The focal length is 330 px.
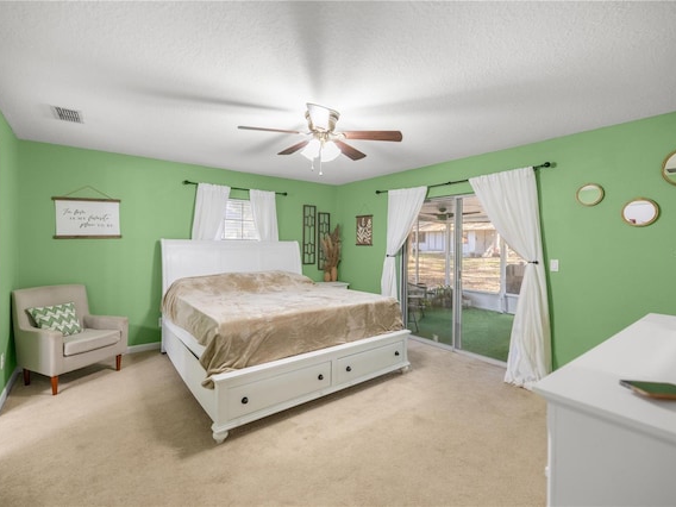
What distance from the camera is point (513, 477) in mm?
1991

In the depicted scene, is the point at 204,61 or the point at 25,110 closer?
the point at 204,61

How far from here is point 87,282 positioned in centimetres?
389

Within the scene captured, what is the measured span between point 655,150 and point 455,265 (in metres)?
2.14

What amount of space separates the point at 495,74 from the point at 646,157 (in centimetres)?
181

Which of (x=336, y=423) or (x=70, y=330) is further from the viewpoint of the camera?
(x=70, y=330)

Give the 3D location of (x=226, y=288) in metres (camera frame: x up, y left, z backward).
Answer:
(-0.44, 1.39, -4.10)

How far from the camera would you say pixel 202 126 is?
3.13 metres

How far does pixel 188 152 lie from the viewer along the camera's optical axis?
3.98 meters

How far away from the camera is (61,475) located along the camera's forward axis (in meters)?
1.94

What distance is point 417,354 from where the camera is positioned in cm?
426

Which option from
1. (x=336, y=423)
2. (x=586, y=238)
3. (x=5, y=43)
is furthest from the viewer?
(x=586, y=238)

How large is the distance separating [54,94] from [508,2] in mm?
3090

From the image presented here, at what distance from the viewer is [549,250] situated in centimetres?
347

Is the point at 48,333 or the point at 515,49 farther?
the point at 48,333

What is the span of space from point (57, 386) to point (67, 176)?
2292 millimetres

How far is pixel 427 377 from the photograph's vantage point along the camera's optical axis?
348 cm

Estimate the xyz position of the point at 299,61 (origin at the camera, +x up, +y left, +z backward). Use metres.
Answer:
(1.18, 0.24, -2.01)

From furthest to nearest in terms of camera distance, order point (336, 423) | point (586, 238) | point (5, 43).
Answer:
point (586, 238)
point (336, 423)
point (5, 43)

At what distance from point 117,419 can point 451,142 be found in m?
4.01

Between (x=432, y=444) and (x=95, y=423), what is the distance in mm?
2532

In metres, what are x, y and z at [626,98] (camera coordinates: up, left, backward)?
(1.18, -2.18, -2.50)

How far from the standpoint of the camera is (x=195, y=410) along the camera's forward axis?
8.95 ft
